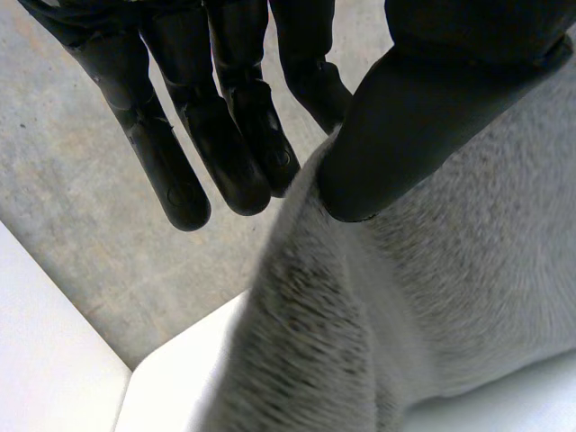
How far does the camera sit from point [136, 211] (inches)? Close to 25.9 inches.
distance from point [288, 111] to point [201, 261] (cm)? Just about 34.5 centimeters.
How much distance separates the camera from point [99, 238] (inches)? Around 25.6 inches.
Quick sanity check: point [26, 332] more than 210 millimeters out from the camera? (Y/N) Y
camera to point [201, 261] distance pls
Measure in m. 0.706 meters from the camera.
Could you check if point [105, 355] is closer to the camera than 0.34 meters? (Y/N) N
